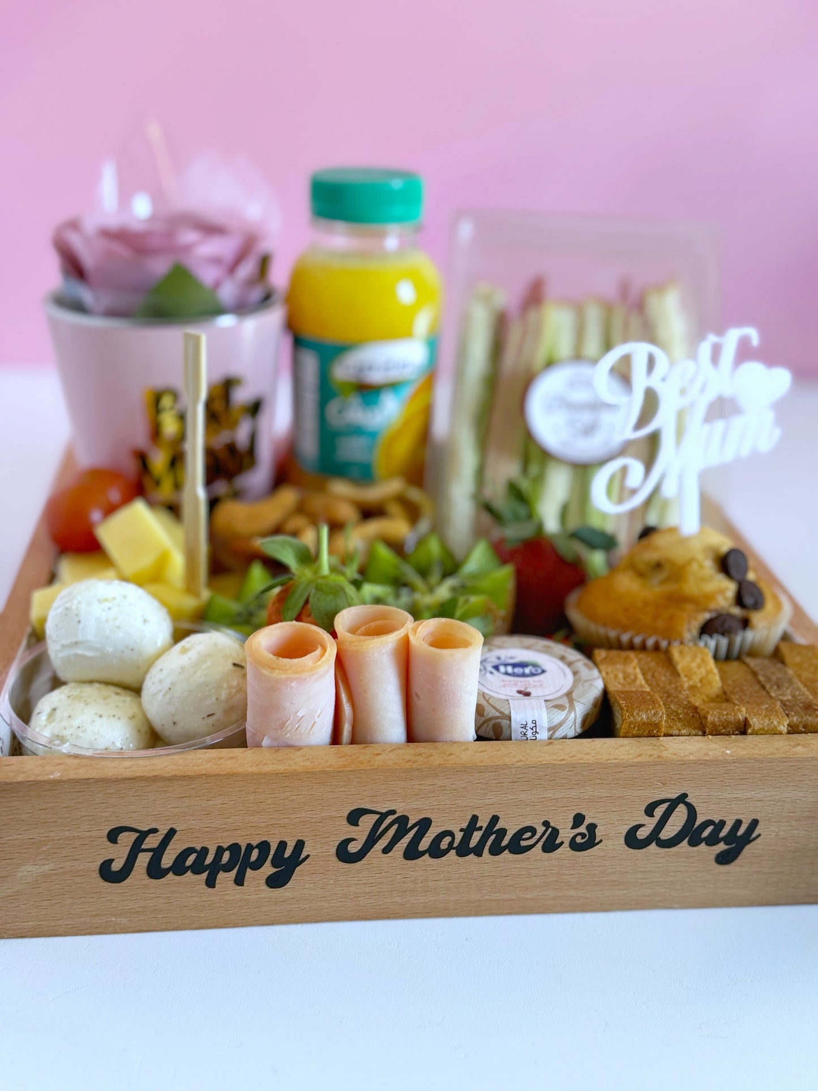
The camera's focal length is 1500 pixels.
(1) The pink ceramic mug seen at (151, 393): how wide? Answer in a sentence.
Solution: The true width of the pink ceramic mug seen at (151, 393) is 8.6 centimeters.
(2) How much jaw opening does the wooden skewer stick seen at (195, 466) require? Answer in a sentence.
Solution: A grasp on the wooden skewer stick seen at (195, 466) requires a jaw opening of about 0.7 centimeters.
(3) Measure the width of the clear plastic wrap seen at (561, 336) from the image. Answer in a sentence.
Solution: The breadth of the clear plastic wrap seen at (561, 336) is about 9.8 centimeters.
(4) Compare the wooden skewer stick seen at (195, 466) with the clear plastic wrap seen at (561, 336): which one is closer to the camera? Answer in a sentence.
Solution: Of the wooden skewer stick seen at (195, 466) and the clear plastic wrap seen at (561, 336), nearest the camera position is the wooden skewer stick.
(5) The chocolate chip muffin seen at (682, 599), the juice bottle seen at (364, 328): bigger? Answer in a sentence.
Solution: Measured along its longest side, the larger of the chocolate chip muffin seen at (682, 599) and the juice bottle seen at (364, 328) is the juice bottle.
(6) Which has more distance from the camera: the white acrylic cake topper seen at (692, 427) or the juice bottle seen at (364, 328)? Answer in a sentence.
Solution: Ranking the juice bottle seen at (364, 328) and the white acrylic cake topper seen at (692, 427) by depth, the farther comes out as the juice bottle.
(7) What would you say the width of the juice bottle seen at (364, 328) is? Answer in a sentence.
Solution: The physical width of the juice bottle seen at (364, 328) comes out to 5.9 centimeters.
